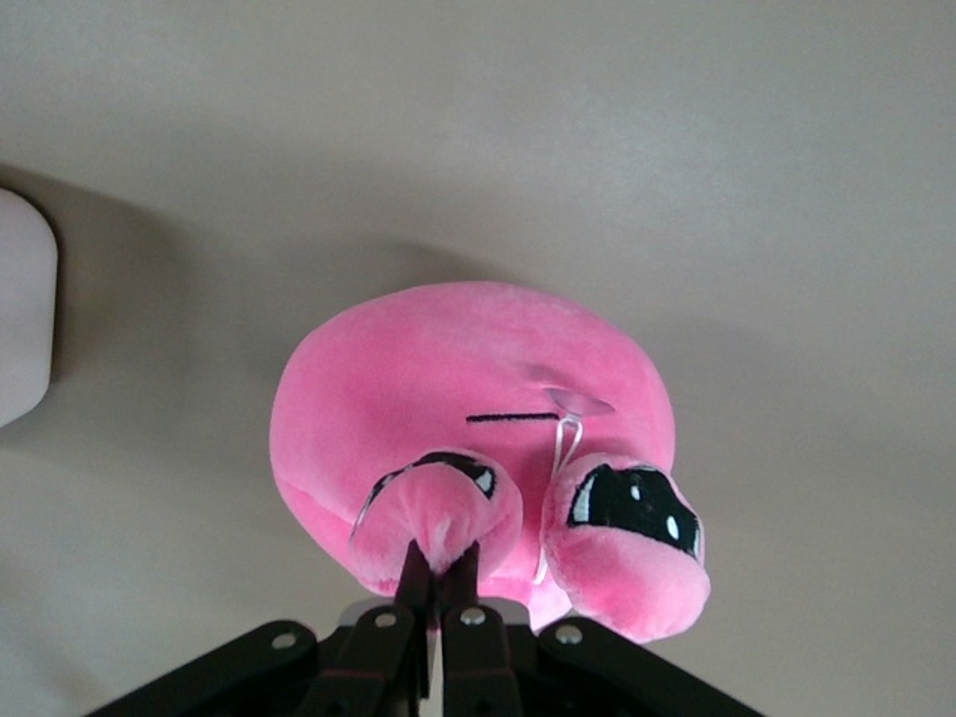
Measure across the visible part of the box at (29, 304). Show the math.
Physical size ≈ 17.0 cm
Edge pixels: (29, 203), (29, 411)
Size in pixels = 411 − 203 = 208 px
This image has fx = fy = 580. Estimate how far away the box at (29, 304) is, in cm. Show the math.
Depth = focal length × physical size / size in pixels = 580 × 17.0 / 208 = 47.4 cm
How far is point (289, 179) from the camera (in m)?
0.442
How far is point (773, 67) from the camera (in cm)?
39.4
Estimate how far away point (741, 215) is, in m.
0.425
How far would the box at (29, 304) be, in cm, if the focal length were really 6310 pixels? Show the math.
Depth = focal length × physical size / size in pixels = 6310 × 17.0 / 208 = 515.7 cm
